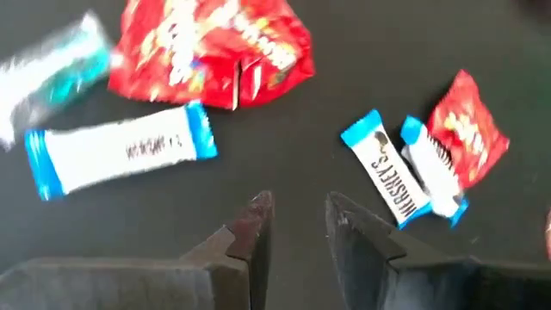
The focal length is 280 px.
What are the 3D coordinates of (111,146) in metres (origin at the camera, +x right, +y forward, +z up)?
(-0.092, 0.154, 0.006)

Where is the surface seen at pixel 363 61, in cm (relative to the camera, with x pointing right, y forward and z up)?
(6.6, 21.3, 7.3)

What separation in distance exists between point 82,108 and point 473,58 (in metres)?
0.306

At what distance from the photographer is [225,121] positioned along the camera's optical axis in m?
0.183

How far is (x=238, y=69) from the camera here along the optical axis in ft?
0.562

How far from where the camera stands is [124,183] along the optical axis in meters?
0.166

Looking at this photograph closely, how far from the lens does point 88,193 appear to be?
16.0 cm

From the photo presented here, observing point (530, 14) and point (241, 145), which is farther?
point (530, 14)

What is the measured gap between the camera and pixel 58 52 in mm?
145

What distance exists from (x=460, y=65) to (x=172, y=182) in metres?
0.254

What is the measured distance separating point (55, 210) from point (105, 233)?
0.029 metres

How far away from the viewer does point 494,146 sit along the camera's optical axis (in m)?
0.244

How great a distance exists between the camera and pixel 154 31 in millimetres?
162

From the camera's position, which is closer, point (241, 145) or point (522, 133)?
point (241, 145)

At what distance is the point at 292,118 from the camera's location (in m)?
0.196

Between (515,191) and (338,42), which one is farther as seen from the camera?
(515,191)

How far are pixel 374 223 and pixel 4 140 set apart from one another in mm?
189
